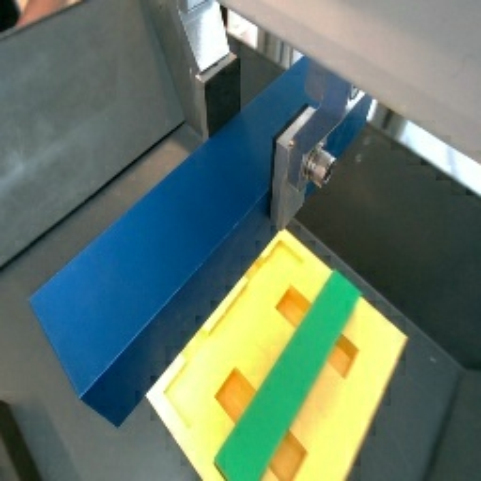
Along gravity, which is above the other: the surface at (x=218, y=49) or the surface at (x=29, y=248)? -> The surface at (x=218, y=49)
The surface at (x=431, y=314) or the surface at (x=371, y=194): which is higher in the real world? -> The surface at (x=371, y=194)
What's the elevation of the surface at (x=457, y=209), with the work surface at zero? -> 0.139 m
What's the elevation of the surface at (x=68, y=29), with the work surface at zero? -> 0.134 m
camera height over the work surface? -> 0.364 m
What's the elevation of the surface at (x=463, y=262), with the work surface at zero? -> 0.102 m
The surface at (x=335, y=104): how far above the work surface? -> 0.295 m
